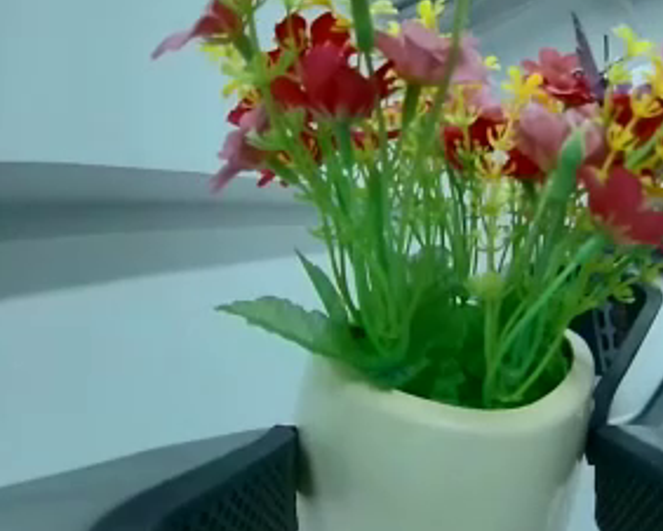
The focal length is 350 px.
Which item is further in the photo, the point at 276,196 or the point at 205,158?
the point at 276,196

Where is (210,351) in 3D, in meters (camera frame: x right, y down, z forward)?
(-0.272, 0.187, 0.806)

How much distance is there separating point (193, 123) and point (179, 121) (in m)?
0.035

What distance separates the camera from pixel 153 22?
0.745 m

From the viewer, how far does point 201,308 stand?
82.9 cm

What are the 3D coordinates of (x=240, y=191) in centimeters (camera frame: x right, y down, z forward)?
(-23.1, -18.3, 92.1)

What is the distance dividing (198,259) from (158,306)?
15.4 cm

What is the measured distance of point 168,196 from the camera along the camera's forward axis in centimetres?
80.6

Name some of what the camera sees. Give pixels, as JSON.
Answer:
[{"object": "small cream pot", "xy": [433, 482]}]

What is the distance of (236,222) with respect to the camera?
3.229 feet

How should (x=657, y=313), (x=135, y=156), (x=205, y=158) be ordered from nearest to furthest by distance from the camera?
(x=657, y=313) < (x=135, y=156) < (x=205, y=158)

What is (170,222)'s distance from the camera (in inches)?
33.02

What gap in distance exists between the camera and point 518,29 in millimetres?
2437

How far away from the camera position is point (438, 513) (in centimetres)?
8.4

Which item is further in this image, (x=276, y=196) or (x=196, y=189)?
(x=276, y=196)

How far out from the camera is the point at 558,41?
2.246 m

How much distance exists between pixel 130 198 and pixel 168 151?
136 mm

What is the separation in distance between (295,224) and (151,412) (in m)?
0.672
